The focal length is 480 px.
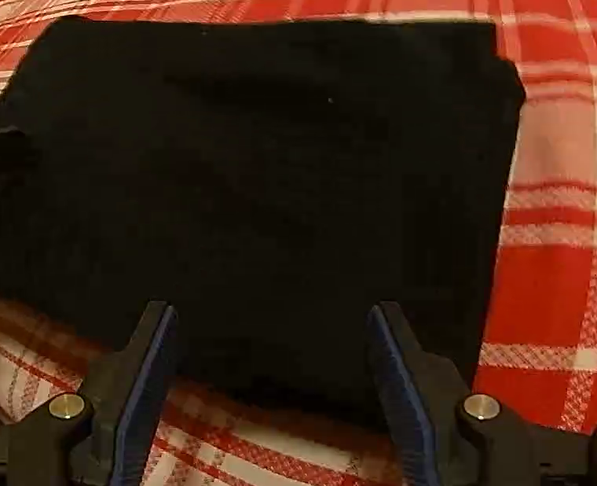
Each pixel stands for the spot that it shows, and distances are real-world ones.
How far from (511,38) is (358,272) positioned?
0.14 meters

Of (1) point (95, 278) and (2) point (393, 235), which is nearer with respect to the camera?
(2) point (393, 235)

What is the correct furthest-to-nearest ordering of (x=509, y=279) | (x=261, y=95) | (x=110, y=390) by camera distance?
1. (x=261, y=95)
2. (x=509, y=279)
3. (x=110, y=390)

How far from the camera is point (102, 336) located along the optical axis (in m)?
0.16

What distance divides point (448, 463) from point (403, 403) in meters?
0.02

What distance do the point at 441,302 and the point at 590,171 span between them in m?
0.07

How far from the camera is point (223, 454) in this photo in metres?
0.14

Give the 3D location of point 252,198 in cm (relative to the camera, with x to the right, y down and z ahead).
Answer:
(-1.5, -1.5, 16.1)

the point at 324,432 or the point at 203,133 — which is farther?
the point at 203,133

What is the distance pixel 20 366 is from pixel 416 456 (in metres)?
0.19

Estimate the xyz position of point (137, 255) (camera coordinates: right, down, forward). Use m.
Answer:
(-0.057, 0.005, 0.165)

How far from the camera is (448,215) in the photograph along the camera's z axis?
5.51 inches

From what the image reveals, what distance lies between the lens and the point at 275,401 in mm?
143

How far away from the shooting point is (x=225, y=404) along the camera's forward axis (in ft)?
0.50

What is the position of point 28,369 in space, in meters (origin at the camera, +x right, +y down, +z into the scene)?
(-0.123, 0.062, 0.193)

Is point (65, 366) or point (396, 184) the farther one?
point (65, 366)

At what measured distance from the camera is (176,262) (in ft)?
0.52

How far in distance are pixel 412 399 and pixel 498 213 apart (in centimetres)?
7.7

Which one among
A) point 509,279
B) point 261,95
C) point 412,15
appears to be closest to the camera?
point 509,279

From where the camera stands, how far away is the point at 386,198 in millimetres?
148

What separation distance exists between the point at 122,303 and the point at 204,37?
0.421 feet

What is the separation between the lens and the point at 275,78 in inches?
7.06

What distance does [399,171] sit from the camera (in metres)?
0.15
